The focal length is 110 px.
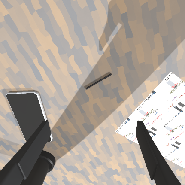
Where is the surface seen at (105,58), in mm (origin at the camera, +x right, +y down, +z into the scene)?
(29, -71, 238)

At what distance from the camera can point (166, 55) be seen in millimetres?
223

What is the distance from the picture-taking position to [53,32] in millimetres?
226

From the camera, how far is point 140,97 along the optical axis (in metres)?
0.269

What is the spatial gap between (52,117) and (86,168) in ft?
0.747

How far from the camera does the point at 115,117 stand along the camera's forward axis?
0.983 feet

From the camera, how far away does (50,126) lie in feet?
1.082

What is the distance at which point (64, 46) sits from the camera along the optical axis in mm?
236

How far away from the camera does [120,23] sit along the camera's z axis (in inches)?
8.19

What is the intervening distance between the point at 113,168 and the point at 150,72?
344 mm

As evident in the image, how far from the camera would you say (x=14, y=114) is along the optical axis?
0.310 m

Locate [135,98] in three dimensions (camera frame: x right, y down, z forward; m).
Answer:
(0.106, 0.013, 0.270)

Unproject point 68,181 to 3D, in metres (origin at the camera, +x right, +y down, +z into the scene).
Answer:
(-0.086, 0.335, 0.442)

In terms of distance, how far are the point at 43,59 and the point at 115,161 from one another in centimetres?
36.9

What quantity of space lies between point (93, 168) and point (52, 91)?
303 millimetres

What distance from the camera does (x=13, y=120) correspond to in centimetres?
33.1

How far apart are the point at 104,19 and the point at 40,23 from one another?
0.396 feet
